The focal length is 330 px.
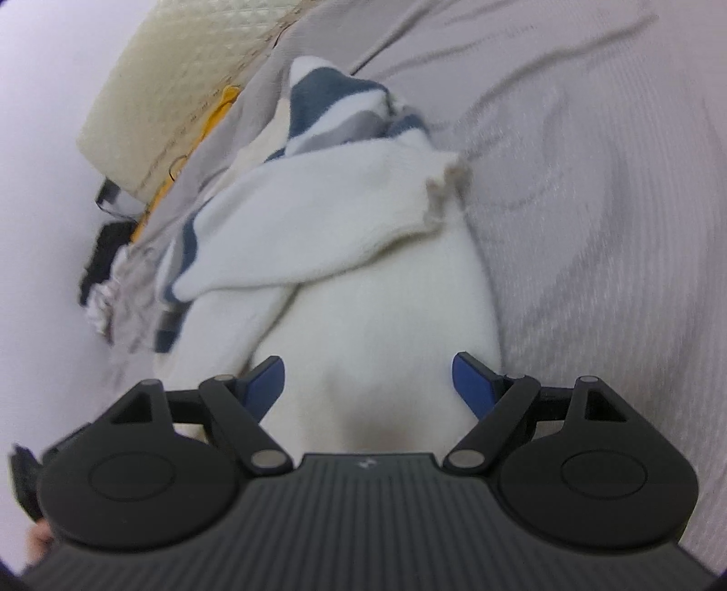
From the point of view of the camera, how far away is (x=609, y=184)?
0.142m

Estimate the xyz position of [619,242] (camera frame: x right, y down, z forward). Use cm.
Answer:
(11.8, -1.7, 12.8)

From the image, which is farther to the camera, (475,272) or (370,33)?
(370,33)

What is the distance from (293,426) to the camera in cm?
19.6

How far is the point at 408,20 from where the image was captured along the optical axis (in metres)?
0.446

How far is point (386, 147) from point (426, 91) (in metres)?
0.129

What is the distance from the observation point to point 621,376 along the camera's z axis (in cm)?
10.7

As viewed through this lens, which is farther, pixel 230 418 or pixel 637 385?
pixel 637 385

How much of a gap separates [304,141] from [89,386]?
51.11 inches

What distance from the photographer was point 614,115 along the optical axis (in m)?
0.155

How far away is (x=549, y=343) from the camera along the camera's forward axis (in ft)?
0.440

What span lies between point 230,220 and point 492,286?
280 mm

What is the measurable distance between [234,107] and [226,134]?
0.061 meters

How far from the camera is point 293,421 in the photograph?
19.7 centimetres

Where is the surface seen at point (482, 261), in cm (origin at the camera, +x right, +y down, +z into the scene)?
(6.0, -1.0, 17.4)

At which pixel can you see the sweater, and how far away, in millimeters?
[364, 255], 222 millimeters

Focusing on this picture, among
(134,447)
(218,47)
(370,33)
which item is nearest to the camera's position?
(134,447)

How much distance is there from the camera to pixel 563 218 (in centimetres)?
15.2
